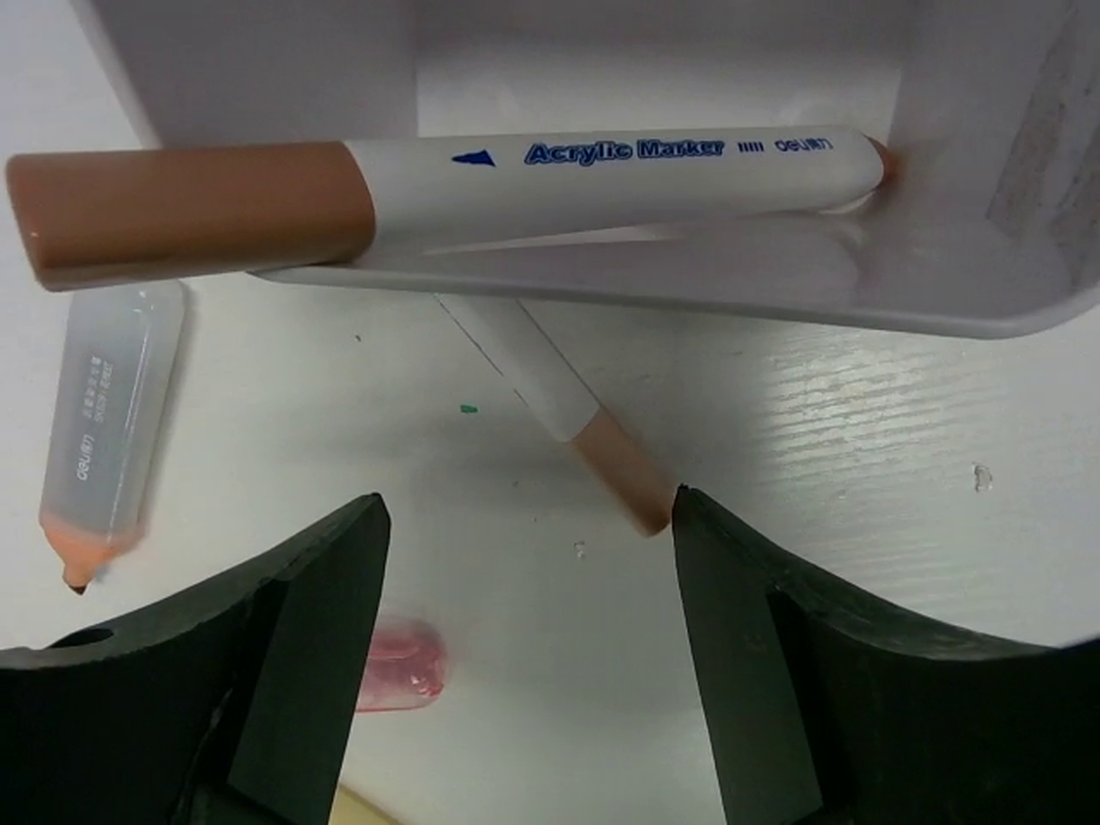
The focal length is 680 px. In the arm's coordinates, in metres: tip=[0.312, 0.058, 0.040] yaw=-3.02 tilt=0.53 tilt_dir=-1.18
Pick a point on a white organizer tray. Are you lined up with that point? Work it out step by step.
White organizer tray: at (980, 90)
Spot straight below the gripper: (541, 476)
Error right in the picture ≈ 0.067 m
Error up in the picture ≈ 0.078 m
Picture right, in the arm's axes = (cos(yaw), sin(yaw)) = (cos(-3.02), sin(-3.02)) = (-0.993, -0.121)
Picture up, in the arm's axes = (-sin(yaw), cos(yaw)) = (0.121, -0.993)
Move = error right * picture right + error up * picture up = 0.067 * (-0.993, -0.121) + 0.078 * (0.121, -0.993) = (-0.057, -0.086) m
New position = tip + move = (0.312, 0.058) + (-0.057, -0.086) = (0.255, -0.028) m
Distance to move = sqrt((-0.057)^2 + (-0.086)^2) = 0.103 m
Lined up (within 0.02 m)? 0.103 >= 0.02, so no
